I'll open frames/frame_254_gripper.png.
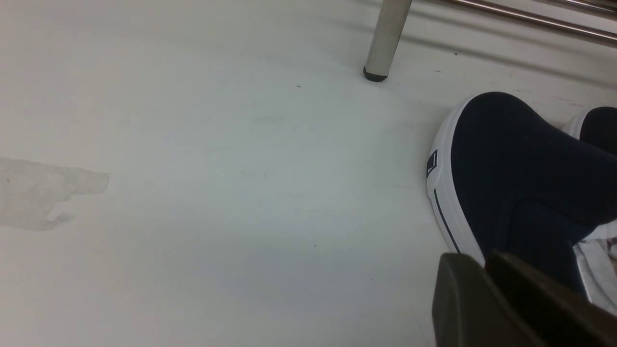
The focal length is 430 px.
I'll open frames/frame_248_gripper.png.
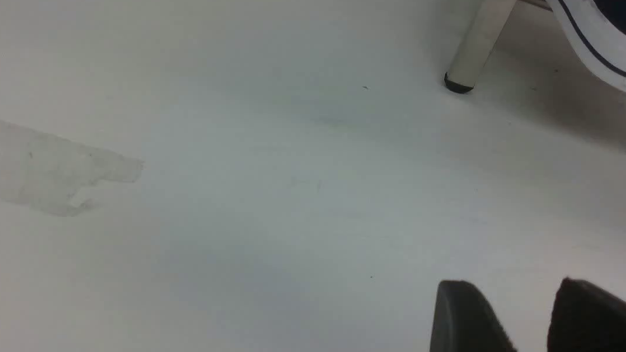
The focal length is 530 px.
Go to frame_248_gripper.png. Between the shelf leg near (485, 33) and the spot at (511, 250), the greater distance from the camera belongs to the shelf leg near (485, 33).
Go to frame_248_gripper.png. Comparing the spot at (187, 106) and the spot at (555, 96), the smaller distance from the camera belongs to the spot at (187, 106).
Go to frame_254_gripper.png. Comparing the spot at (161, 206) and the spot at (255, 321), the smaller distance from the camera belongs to the spot at (255, 321).
